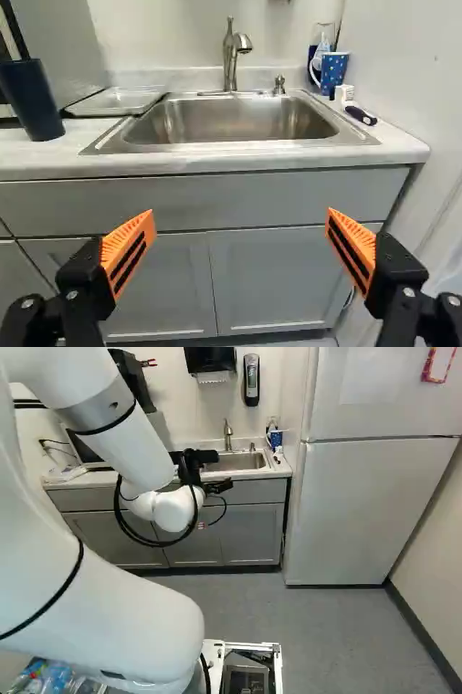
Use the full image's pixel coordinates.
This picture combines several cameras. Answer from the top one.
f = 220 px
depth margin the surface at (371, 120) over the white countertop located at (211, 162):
0.085 metres
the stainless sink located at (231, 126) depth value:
0.806 metres
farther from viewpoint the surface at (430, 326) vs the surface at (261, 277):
the surface at (261, 277)
